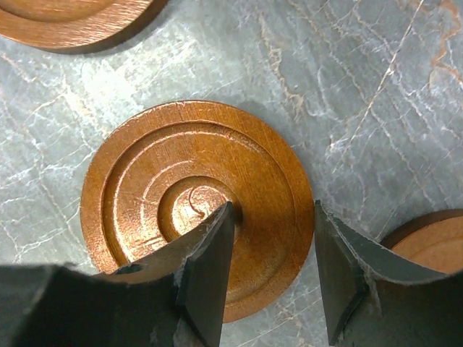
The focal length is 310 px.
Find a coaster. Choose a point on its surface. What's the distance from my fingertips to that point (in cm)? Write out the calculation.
Where the fingertips would meet: pixel (273, 209), depth: about 15.0 cm
Coaster: pixel (194, 155), depth: about 14.6 cm
Forward = object depth - fingertip depth = 14.6 - 15.0 = -0.4 cm
Right of the fingertips: about -3.7 cm
Down from the fingertips: about -2.6 cm
Distance = sqrt(forward^2 + right^2 + down^2) = sqrt((-0.4)^2 + (-3.7)^2 + (-2.6)^2) = 4.5 cm
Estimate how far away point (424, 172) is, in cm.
15.7
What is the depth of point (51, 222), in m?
0.156
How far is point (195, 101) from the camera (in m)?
0.141
